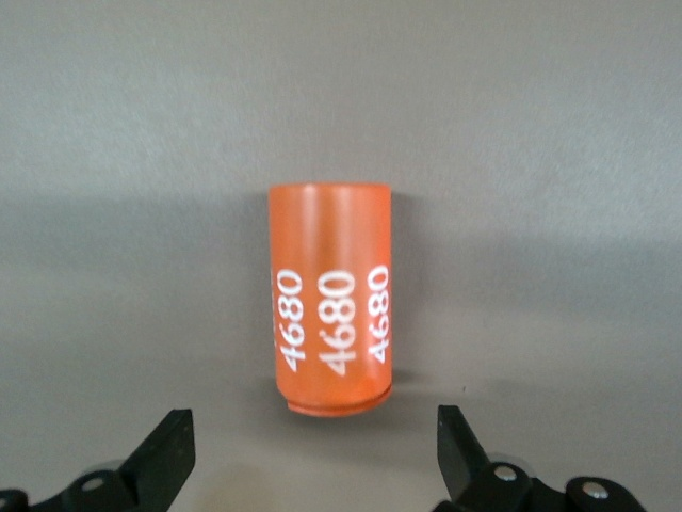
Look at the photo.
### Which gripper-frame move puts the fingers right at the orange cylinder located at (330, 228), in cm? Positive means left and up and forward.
-0.6, +7.5, -1.9

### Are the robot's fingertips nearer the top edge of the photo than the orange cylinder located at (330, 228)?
no

